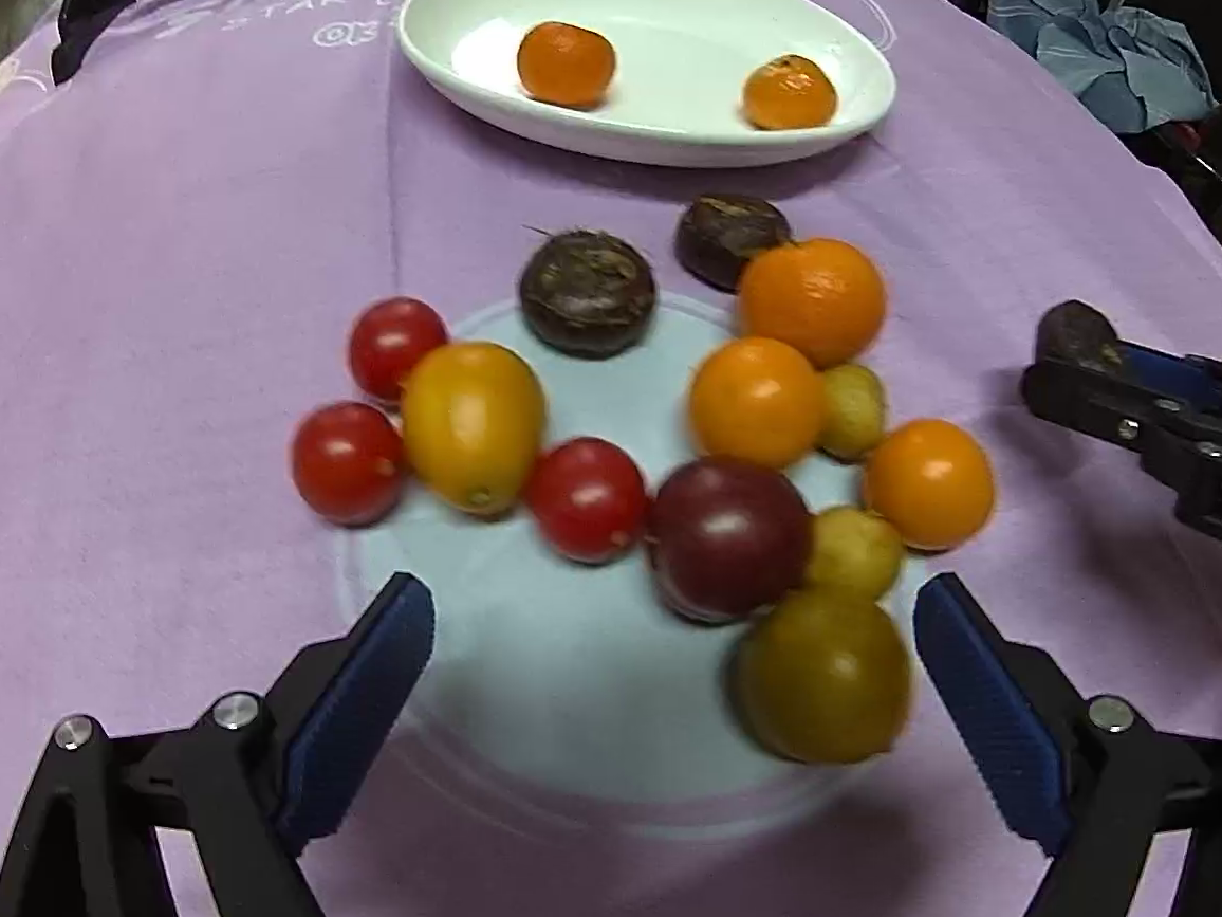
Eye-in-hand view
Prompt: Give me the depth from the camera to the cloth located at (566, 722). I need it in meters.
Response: 0.131

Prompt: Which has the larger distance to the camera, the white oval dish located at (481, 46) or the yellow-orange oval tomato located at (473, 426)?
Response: white oval dish

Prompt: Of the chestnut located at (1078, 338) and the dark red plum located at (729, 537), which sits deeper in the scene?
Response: chestnut

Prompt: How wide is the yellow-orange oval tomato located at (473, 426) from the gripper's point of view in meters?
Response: 0.035

